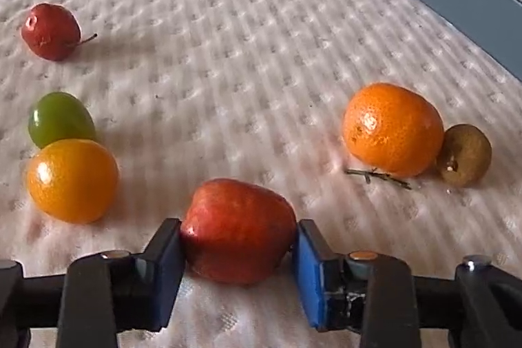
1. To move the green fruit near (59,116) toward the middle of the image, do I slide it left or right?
right
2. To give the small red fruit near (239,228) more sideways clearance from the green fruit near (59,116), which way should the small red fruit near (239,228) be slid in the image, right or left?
right
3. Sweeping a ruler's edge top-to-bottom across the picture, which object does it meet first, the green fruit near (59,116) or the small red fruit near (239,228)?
the green fruit
